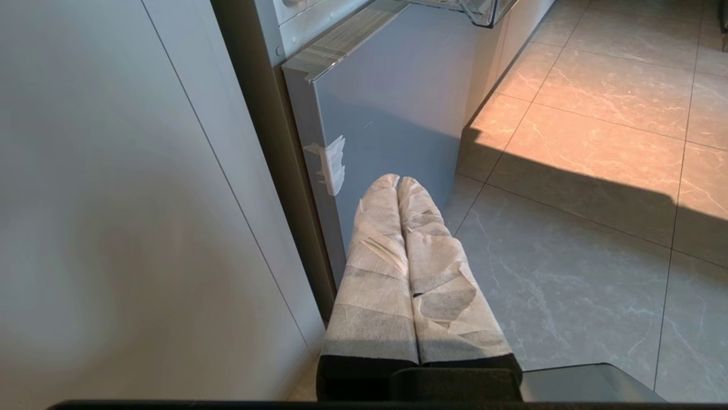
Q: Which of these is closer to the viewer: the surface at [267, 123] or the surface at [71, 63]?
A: surface at [71, 63]
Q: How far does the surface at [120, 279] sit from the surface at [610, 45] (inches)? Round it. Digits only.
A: 94
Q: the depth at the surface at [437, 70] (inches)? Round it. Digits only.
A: 29
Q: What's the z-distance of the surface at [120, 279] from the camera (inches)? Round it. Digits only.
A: 16
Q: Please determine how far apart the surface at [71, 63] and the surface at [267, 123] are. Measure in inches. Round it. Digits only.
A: 10
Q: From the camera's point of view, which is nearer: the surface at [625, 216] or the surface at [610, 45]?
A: surface at [625, 216]
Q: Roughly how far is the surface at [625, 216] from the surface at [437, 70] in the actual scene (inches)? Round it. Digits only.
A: 37
